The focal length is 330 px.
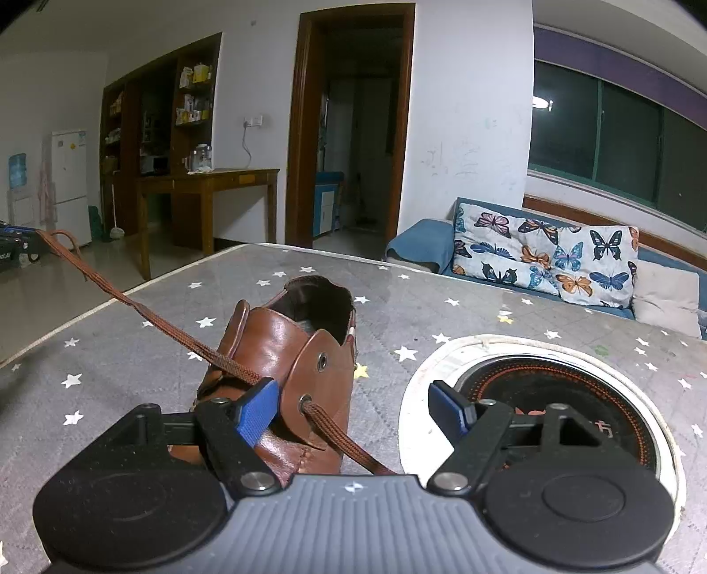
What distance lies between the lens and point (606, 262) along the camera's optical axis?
1.430m

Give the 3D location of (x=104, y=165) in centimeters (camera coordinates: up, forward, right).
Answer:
(179.6, 300.4, -319.5)

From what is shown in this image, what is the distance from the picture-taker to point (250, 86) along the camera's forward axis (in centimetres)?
208.1

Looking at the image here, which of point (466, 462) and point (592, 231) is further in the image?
point (592, 231)

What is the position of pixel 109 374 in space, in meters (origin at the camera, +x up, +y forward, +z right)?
(-0.068, 0.254, -0.243)

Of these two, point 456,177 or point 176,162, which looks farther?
point 176,162

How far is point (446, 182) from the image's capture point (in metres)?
1.903

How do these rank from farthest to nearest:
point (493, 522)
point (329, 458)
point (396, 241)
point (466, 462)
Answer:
point (396, 241) → point (329, 458) → point (466, 462) → point (493, 522)

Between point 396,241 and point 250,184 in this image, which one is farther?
point 250,184

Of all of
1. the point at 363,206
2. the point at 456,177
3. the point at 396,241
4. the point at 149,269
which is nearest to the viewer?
the point at 396,241

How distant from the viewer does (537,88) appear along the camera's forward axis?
1.903 meters

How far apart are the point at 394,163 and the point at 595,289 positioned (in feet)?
4.762

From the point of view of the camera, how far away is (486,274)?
5.100 ft

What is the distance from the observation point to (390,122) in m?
3.671

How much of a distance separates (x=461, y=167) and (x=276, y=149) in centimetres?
134.8

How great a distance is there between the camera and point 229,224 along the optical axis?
262.7cm

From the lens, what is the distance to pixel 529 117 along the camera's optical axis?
1534mm

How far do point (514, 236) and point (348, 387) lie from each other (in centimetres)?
170.1

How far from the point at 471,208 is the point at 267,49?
6.430 ft

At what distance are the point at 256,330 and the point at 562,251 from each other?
6.011ft

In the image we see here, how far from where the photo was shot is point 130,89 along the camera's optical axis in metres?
2.591

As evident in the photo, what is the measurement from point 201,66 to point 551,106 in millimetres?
3042

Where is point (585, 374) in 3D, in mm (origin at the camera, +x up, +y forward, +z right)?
(-83, 323, 282)
